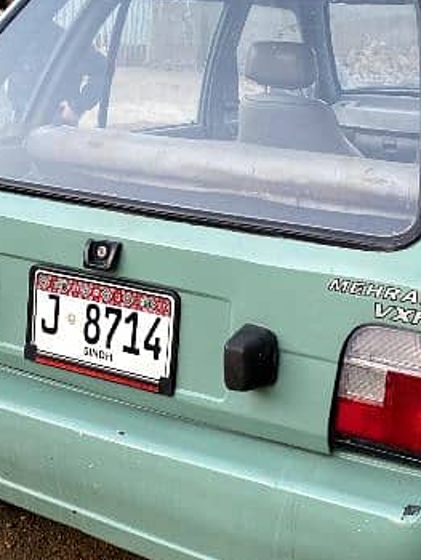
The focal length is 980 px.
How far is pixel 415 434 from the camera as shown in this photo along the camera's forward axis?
179 cm

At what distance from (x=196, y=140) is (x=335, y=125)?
33cm

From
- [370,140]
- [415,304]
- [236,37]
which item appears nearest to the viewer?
[415,304]

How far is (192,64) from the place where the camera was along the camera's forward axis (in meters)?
2.68

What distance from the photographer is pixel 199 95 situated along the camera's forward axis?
266cm

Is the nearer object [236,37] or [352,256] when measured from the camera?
[352,256]

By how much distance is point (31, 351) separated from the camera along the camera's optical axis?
2.14 metres

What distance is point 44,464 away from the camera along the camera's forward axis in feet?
6.92

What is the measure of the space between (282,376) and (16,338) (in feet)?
2.08

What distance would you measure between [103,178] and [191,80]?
672 millimetres

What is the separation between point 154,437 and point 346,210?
0.59m

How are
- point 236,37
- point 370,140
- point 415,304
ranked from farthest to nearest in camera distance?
point 236,37 → point 370,140 → point 415,304

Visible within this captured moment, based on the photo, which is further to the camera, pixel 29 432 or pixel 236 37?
pixel 236 37

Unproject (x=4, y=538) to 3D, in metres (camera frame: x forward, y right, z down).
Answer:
(2.91, -0.59, 0.73)

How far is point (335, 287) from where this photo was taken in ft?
5.87

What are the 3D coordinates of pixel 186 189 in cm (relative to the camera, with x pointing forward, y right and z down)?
(205, -5, -19)

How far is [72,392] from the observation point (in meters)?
2.13

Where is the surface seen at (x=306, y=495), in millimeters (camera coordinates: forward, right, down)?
(1813, 176, 389)

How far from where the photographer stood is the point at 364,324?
178 centimetres

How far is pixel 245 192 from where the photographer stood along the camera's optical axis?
2.00m

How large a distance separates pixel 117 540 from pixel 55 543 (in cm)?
85

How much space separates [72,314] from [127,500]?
0.39m

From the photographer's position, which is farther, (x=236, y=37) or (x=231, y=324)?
(x=236, y=37)
